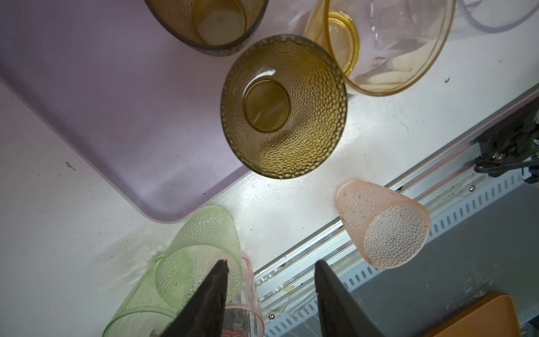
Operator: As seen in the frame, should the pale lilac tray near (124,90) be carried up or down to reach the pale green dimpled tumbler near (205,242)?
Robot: down
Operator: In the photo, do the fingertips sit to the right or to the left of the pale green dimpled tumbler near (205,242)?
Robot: right
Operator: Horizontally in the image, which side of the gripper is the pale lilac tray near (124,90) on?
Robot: left
